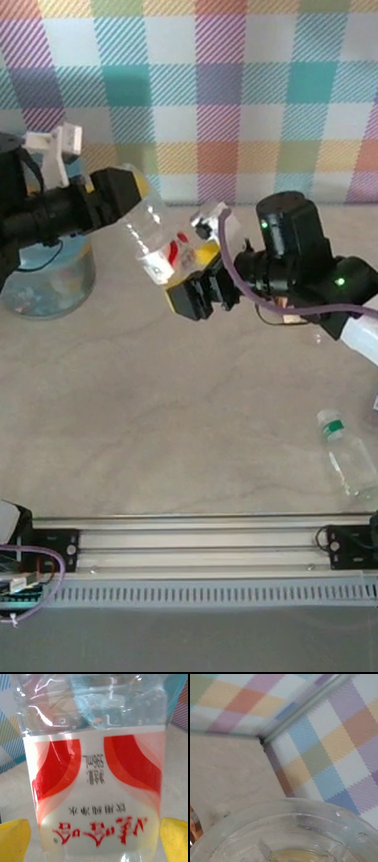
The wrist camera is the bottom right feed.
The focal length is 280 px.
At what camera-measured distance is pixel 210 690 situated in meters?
0.648

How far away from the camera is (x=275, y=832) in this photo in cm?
7.7

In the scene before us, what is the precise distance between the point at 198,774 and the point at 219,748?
5.02 inches

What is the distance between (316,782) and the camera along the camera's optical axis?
2.916 ft

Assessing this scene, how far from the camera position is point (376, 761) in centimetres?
77.4

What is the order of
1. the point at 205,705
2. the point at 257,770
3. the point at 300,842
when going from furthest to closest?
1. the point at 257,770
2. the point at 205,705
3. the point at 300,842

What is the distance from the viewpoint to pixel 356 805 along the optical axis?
2.650 ft

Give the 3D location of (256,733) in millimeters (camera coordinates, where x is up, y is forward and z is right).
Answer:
(117, 941, -91)

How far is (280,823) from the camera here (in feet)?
0.254

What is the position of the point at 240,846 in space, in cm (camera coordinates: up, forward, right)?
(-2.2, 7.4, -1.2)

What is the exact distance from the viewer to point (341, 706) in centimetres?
83.3

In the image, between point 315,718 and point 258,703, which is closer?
point 258,703

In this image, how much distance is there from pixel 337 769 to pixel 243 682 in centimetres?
37.6

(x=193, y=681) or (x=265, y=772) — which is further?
(x=265, y=772)

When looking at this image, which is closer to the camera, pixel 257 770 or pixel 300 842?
pixel 300 842

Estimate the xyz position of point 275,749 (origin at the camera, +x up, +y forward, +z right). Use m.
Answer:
(0.065, 0.980, -0.029)

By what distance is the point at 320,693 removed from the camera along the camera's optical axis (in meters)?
0.845

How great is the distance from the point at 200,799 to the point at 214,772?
101 mm

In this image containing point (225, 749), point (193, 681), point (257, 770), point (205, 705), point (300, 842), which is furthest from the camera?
point (257, 770)

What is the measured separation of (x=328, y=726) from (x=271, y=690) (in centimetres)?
21.4

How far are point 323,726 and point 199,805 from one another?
0.457m

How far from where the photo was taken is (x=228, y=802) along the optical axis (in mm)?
679

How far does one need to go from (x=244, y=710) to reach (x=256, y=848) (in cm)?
74.4
